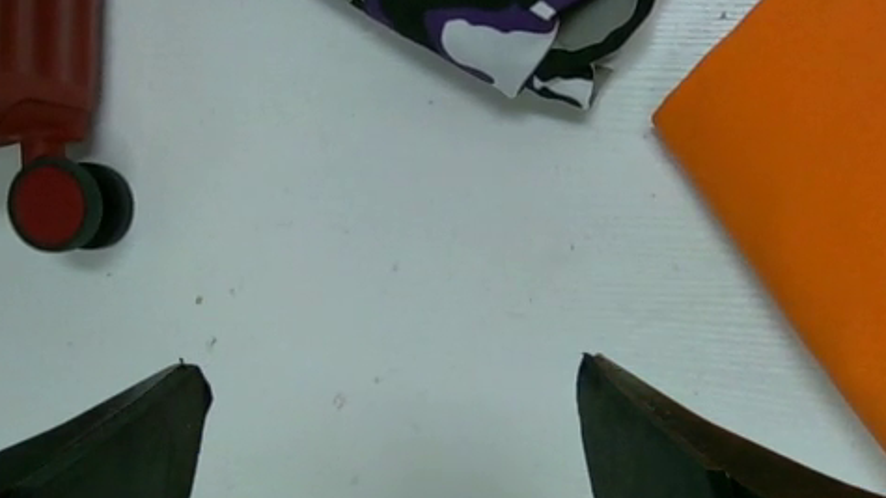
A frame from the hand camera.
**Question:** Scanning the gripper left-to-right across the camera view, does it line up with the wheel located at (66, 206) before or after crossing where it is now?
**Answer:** before

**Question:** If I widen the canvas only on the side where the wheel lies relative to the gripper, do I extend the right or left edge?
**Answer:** left

